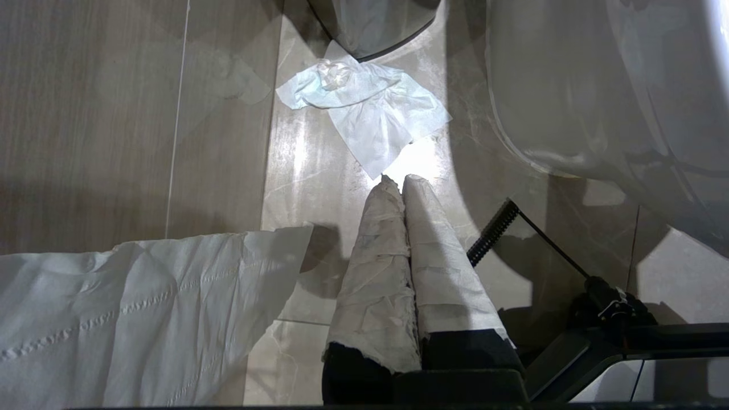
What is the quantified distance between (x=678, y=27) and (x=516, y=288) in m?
0.484

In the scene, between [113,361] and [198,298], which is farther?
[198,298]

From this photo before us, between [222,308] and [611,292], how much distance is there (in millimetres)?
465

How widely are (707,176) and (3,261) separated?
0.318 m

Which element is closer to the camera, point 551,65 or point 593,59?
point 593,59

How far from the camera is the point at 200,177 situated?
0.379m

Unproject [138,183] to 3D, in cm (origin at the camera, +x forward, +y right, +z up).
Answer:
(28.3, -17.5, 2.0)

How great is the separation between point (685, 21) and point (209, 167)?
0.398 metres

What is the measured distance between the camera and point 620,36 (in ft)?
0.868

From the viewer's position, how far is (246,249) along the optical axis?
24.5cm

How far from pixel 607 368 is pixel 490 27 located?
50.7 cm

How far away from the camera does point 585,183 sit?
618 mm

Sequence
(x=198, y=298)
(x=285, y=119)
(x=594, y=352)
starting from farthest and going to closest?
(x=285, y=119)
(x=594, y=352)
(x=198, y=298)

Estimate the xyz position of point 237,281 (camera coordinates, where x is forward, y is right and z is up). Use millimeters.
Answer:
(236, -82, -46)

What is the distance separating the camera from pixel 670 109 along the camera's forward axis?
0.764 feet

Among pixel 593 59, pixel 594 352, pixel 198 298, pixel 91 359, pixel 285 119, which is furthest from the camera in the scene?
pixel 285 119

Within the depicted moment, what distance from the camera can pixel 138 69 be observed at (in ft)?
0.875

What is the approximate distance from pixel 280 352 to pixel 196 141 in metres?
0.404

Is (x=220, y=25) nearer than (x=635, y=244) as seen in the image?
Yes

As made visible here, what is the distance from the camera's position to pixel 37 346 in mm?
94

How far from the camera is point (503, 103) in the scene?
57.4cm

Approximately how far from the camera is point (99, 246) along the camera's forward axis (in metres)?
0.253

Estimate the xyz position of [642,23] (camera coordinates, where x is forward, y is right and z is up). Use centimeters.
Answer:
(23.4, 17.6, 11.8)
